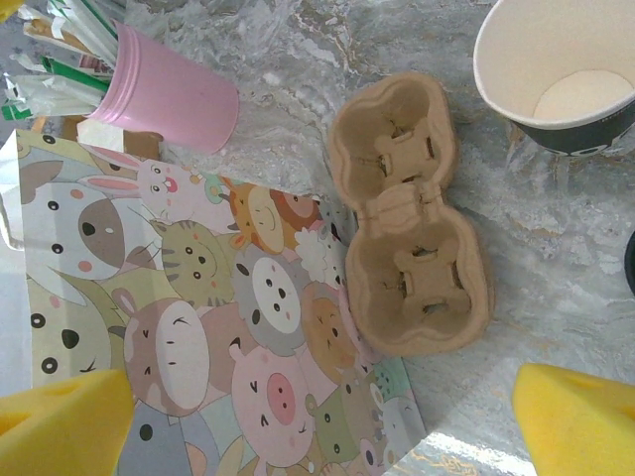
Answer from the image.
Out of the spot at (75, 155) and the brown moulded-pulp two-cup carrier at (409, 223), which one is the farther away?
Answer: brown moulded-pulp two-cup carrier at (409, 223)
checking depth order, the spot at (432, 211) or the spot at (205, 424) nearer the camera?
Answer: spot at (205, 424)
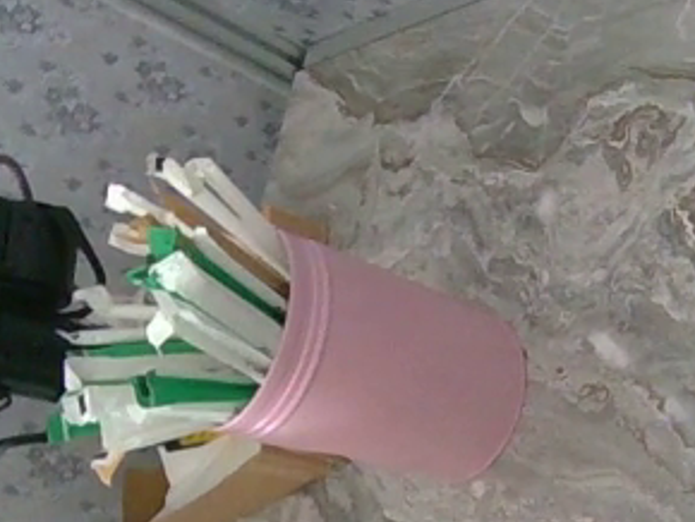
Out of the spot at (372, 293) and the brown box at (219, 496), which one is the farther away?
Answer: brown box at (219, 496)
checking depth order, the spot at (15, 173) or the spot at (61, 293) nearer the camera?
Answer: spot at (61, 293)
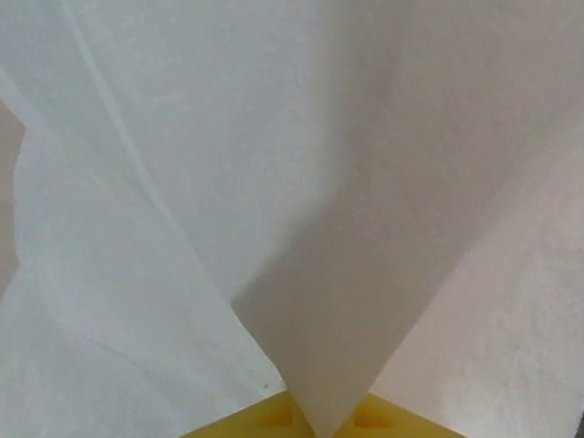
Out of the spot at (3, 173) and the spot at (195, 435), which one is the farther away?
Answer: spot at (3, 173)
